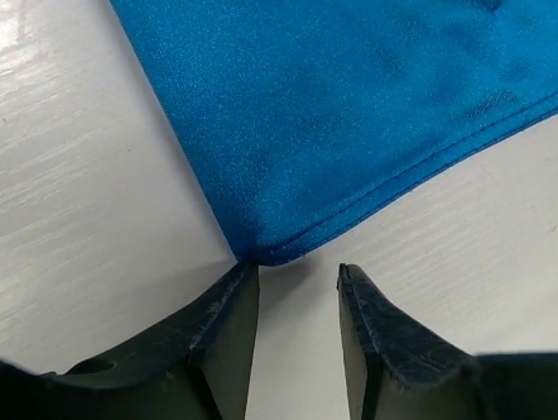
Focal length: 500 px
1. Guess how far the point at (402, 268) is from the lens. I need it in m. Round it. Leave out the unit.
0.17
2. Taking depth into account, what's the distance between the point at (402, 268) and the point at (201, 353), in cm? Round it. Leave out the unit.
11
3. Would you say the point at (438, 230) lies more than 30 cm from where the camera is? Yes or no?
No.
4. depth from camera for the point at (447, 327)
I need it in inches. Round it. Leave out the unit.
7
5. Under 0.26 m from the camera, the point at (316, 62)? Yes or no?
Yes.
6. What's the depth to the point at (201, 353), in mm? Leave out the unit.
83
